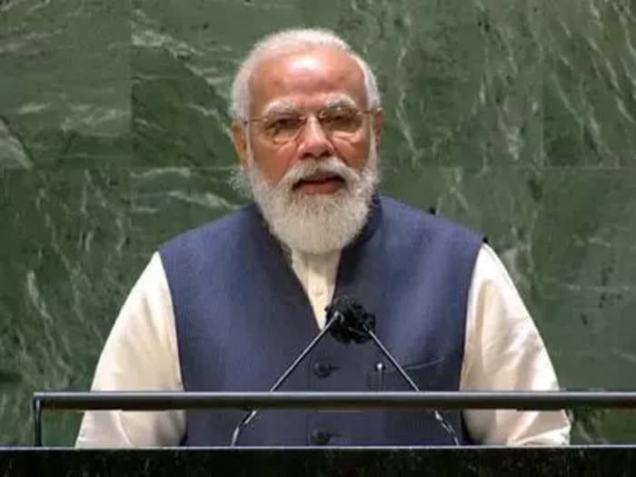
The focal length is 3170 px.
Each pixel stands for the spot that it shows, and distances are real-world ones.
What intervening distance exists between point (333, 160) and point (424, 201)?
3.05 m

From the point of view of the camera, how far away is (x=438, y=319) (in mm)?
5914

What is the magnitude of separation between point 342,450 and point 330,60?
2516 millimetres

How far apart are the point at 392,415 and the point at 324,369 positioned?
0.15 m

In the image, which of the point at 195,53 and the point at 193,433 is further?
the point at 195,53

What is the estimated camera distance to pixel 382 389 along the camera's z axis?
18.8 feet

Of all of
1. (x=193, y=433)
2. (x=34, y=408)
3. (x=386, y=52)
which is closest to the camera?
(x=34, y=408)

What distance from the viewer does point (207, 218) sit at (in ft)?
29.2

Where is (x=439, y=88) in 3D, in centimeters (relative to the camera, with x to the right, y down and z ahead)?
(34, -42, 885)

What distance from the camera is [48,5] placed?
28.9 ft

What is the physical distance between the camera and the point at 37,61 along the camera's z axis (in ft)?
28.9

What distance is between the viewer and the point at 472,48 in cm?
882

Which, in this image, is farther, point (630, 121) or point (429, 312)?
point (630, 121)

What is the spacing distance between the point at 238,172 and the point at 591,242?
51.9 inches

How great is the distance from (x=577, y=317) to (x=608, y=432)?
0.34 meters

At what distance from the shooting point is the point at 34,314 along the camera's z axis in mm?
8953

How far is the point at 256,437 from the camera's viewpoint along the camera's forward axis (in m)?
5.62

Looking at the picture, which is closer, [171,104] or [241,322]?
[241,322]

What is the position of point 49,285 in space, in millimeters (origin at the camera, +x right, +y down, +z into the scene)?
(-757, 133, 8930)

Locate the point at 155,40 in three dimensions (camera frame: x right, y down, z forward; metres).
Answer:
(-0.45, -0.55, 8.82)

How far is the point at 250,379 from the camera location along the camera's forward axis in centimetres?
575

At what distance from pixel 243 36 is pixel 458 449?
17.8 feet

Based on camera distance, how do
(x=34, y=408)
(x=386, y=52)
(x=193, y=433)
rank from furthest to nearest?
1. (x=386, y=52)
2. (x=193, y=433)
3. (x=34, y=408)
